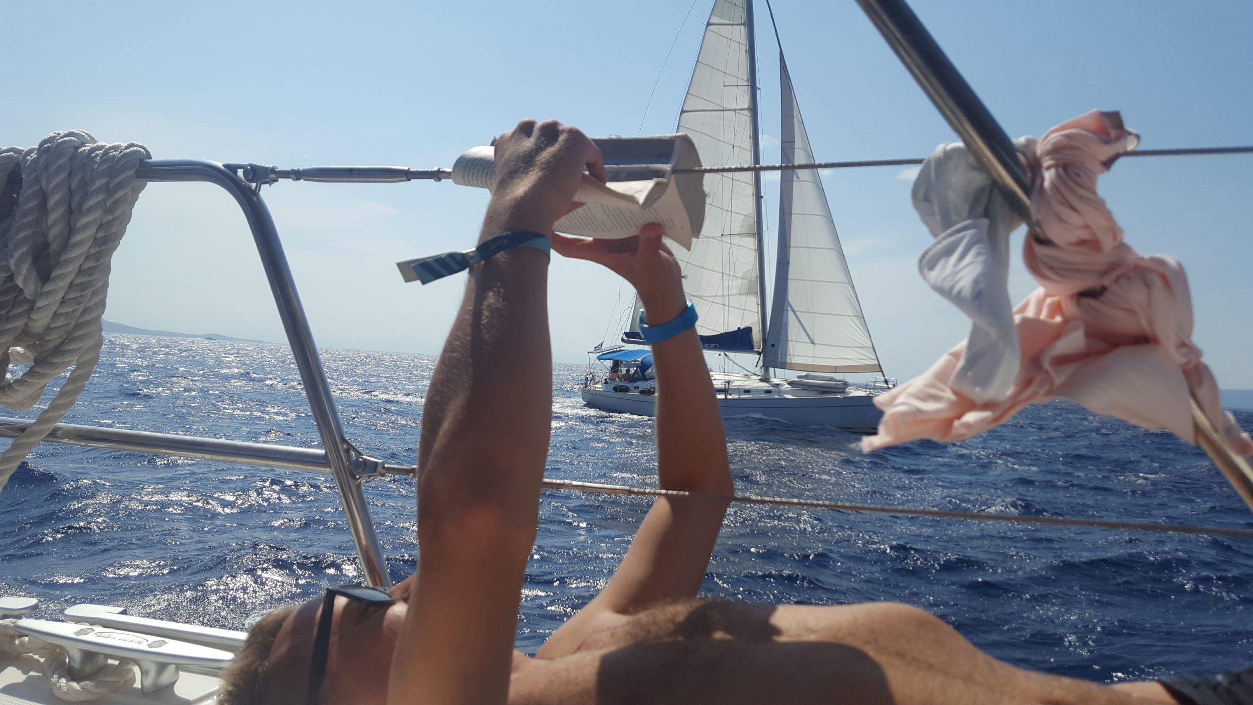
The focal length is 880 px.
From the camera's viewpoint, the farther of the blue striped wristband located at (469, 255) and the stainless steel railing located at (306, 366) is the stainless steel railing.
The actual distance between the stainless steel railing located at (306, 366) and the blue striped wristband located at (469, 255) is close to 40 cm.
